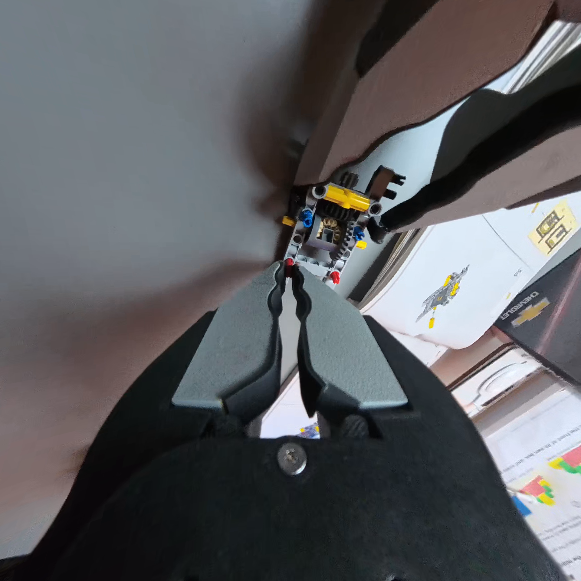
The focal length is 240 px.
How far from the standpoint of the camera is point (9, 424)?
0.564 ft

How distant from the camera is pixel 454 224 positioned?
0.183 m

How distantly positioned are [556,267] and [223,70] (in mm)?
380

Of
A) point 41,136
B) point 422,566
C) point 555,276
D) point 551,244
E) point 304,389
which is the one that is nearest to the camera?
point 422,566

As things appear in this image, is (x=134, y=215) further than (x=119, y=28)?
Yes

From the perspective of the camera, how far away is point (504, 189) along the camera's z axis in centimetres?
9.7

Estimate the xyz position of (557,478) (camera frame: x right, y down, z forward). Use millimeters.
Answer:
(330, 232, 301)

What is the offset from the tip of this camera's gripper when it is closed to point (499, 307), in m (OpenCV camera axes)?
(0.229, 0.033, 0.114)

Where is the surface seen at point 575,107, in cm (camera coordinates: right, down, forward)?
(8.4, -5.4, 7.2)

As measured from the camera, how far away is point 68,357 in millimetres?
156

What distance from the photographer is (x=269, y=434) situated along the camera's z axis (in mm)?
293

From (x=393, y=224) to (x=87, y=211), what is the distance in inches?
6.05

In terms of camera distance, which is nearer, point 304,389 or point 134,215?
point 304,389

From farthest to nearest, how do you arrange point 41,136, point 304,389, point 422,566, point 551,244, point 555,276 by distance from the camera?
point 555,276 > point 551,244 > point 41,136 > point 304,389 > point 422,566

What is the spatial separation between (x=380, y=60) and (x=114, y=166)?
0.113 m

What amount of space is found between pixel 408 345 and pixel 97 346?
11.13 inches

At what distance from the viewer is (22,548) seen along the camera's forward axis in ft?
0.888

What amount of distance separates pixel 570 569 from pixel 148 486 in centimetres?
53.4

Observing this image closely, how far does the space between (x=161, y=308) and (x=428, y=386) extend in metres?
0.151

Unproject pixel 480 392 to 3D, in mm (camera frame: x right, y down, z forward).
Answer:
(343, 183, 440)

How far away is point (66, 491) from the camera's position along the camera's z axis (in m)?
0.237

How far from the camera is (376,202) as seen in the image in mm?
129

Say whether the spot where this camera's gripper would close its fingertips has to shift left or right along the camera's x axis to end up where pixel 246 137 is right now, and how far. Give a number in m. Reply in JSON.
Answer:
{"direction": "left", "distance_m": 0.021}

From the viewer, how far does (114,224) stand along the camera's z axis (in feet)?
0.403

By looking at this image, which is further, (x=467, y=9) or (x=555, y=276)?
(x=555, y=276)

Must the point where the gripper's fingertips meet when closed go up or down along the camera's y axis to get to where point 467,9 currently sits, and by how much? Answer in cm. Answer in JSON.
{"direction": "up", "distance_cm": 4.9}

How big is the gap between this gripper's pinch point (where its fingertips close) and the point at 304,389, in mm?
88
